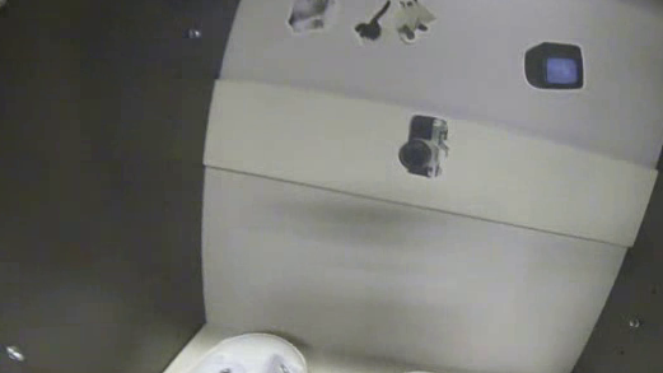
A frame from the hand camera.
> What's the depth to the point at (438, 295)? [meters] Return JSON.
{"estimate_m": 0.302}
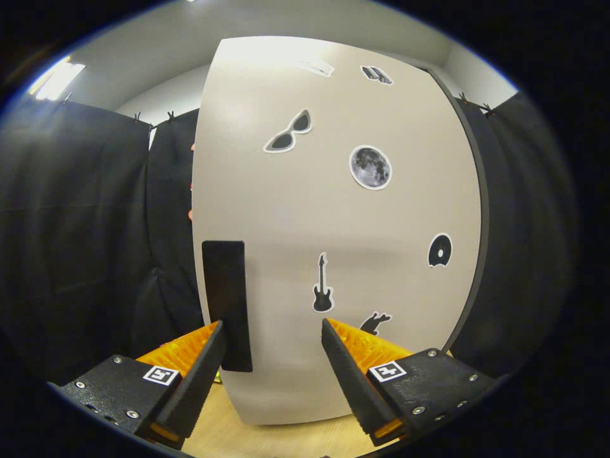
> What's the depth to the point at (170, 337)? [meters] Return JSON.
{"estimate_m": 0.775}
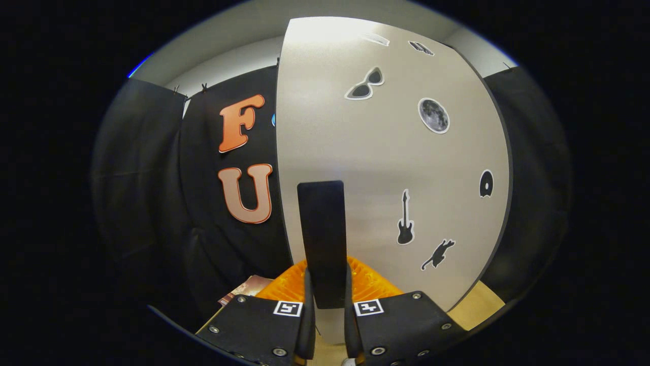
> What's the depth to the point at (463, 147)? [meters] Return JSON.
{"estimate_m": 0.157}
